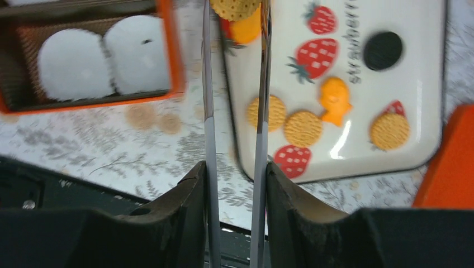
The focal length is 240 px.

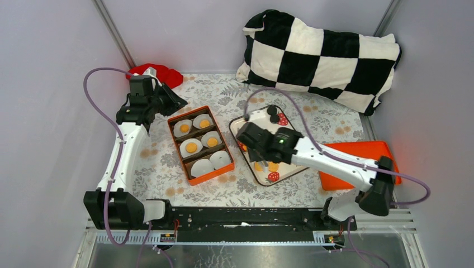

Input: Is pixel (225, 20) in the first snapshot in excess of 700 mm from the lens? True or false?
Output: false
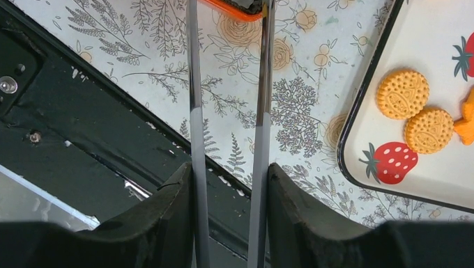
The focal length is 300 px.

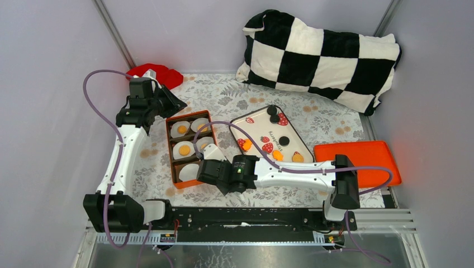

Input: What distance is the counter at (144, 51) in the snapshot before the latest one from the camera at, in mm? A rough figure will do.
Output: The z-distance from the camera to the counter at (144, 51) in the snapshot before the latest one is 261 mm.
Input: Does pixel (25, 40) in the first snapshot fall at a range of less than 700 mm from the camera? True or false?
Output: true
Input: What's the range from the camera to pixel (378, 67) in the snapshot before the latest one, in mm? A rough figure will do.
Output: From where the picture was taken, pixel (378, 67) in the snapshot before the latest one is about 281 mm away.
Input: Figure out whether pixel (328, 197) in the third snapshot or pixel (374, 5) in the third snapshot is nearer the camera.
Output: Depth-wise, of pixel (374, 5) in the third snapshot and pixel (328, 197) in the third snapshot, the nearer is pixel (374, 5) in the third snapshot.
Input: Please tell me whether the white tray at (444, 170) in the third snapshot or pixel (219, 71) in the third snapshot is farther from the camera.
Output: Looking at the white tray at (444, 170) in the third snapshot and pixel (219, 71) in the third snapshot, the one further back is the white tray at (444, 170) in the third snapshot.
